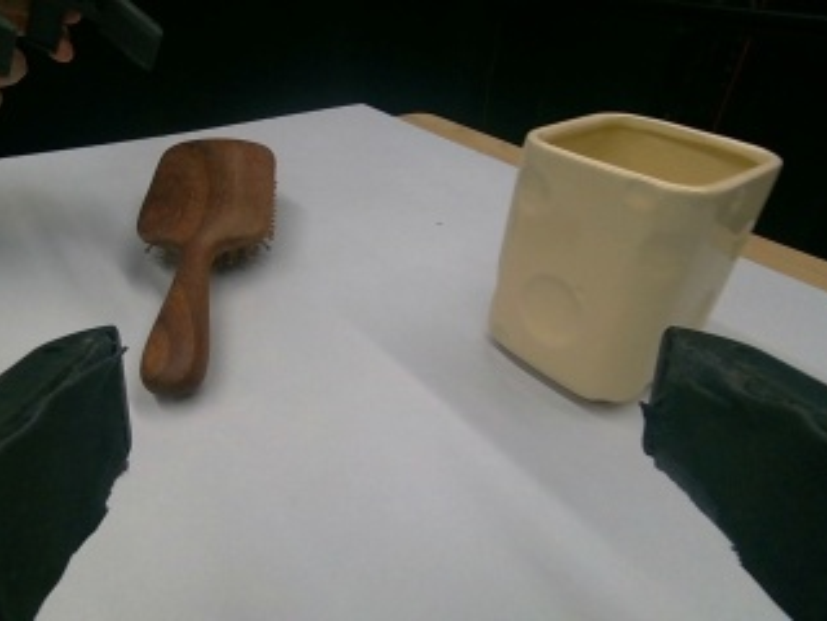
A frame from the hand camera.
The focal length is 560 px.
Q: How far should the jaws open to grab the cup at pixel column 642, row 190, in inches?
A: about 3.7 inches
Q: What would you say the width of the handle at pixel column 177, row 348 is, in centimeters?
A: about 2.5 centimeters
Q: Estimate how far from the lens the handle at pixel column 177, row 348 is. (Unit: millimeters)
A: about 255 millimeters
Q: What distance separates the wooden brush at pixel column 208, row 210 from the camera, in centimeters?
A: about 33.5 centimeters
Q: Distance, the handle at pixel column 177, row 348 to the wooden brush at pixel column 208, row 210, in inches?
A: about 4.4 inches
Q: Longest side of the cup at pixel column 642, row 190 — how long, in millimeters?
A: about 135 millimeters
